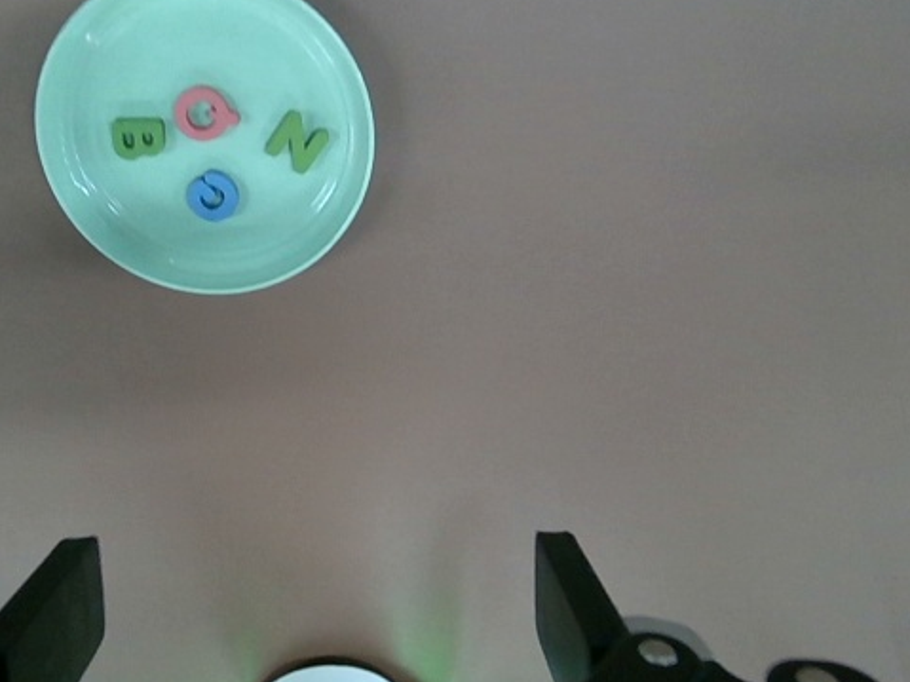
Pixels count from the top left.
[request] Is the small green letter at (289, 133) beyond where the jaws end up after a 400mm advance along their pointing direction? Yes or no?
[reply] no
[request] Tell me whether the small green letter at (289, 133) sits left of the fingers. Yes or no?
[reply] yes
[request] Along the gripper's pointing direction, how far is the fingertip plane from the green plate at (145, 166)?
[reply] 0.311m
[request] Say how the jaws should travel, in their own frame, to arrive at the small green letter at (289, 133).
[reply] left: 0.034m; up: 0.114m; forward: 0.304m
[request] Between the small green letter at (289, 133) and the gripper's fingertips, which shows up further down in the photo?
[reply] the gripper's fingertips
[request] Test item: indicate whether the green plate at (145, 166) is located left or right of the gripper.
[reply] left
